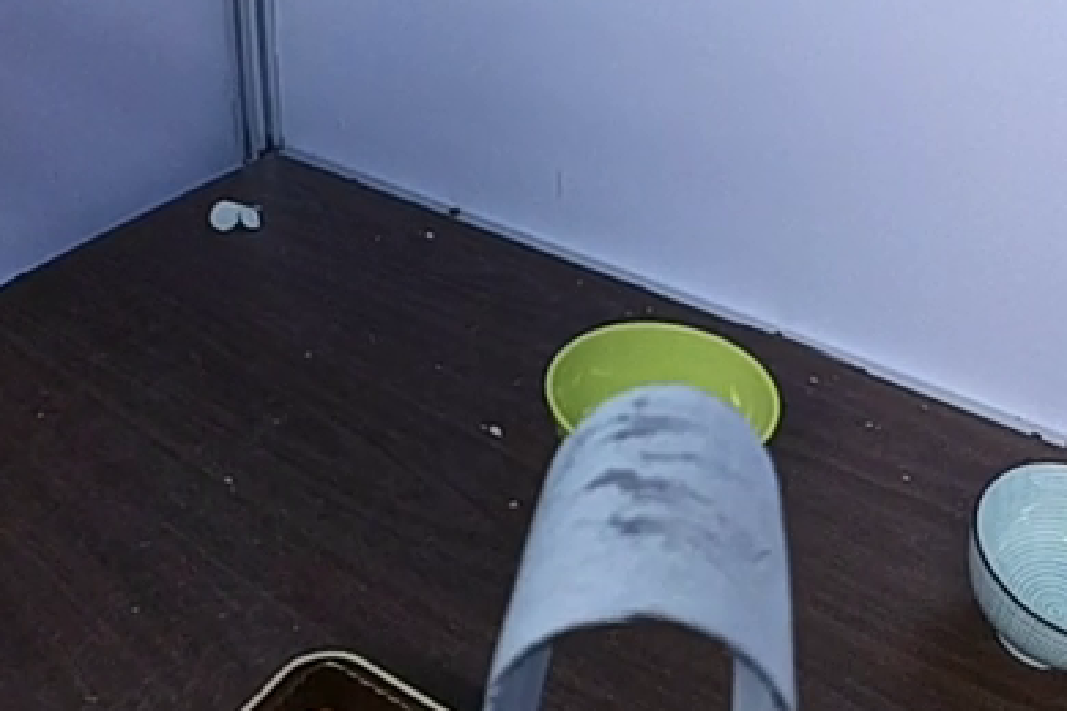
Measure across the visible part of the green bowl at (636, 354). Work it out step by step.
Physical span ≈ 11.3 cm
Edges: (545, 375), (772, 381)
Apparent span = √((772 - 545)² + (381 - 375)²) = 227 px
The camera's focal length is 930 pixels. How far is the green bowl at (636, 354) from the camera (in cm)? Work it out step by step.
Distance from the camera = focal length × physical span / apparent span = 930 × 11.3 / 227 = 46.3 cm
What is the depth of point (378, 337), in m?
0.552
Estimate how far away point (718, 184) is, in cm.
59.2
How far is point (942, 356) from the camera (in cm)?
55.3
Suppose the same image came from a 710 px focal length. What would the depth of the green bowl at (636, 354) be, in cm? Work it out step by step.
Distance from the camera = focal length × physical span / apparent span = 710 × 11.3 / 227 = 35.3 cm
